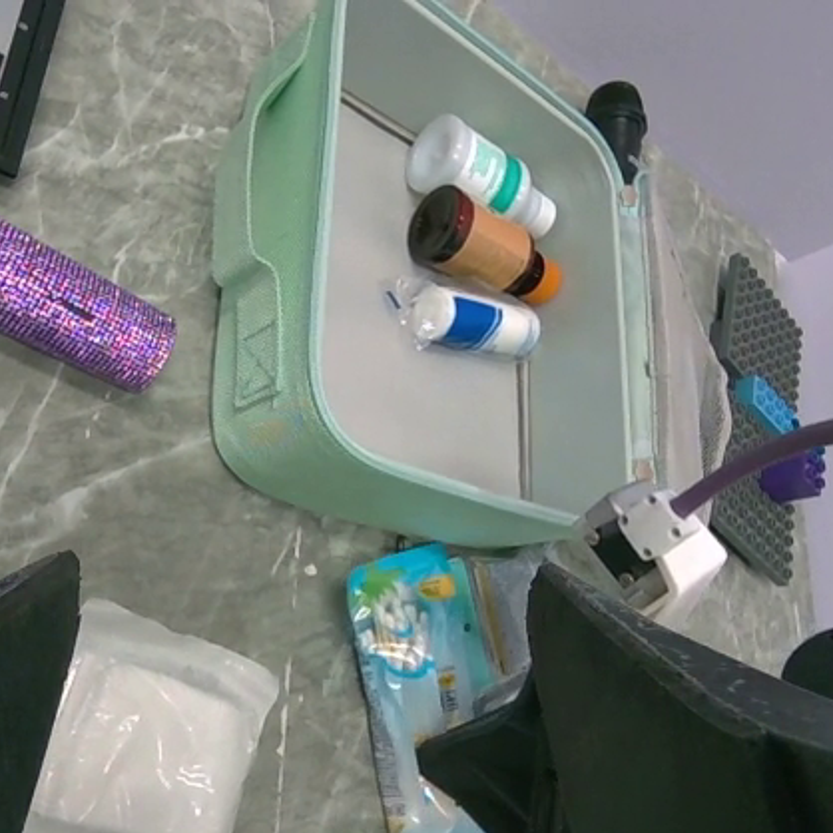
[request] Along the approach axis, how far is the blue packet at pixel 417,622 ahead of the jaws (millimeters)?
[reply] 121 mm.
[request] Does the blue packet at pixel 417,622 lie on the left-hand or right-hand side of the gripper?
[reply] Right.
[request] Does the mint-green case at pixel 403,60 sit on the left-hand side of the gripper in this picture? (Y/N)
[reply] N.
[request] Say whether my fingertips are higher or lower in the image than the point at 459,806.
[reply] Higher.
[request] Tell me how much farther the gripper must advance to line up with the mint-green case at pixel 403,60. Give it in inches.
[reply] 14.2 in.
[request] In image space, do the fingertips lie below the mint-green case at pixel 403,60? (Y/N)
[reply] Y.
